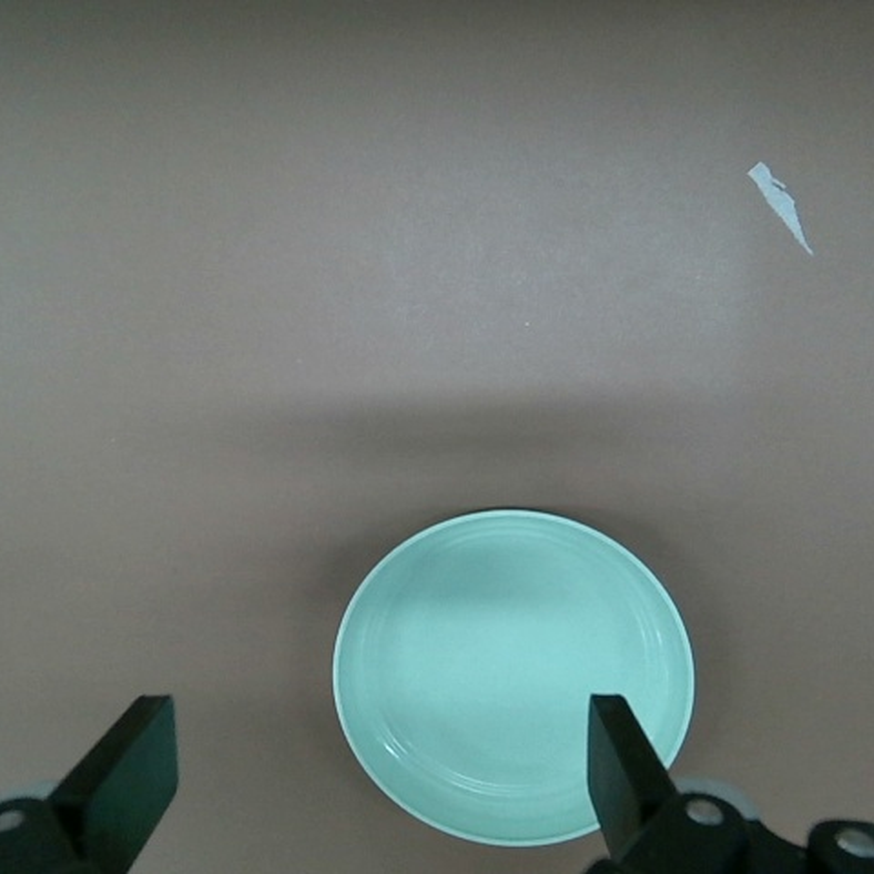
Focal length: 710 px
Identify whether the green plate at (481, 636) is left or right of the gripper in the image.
right
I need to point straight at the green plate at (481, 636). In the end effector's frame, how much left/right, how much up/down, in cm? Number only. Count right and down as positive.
4.1, 6.9
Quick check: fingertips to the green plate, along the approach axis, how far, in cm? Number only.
23.8
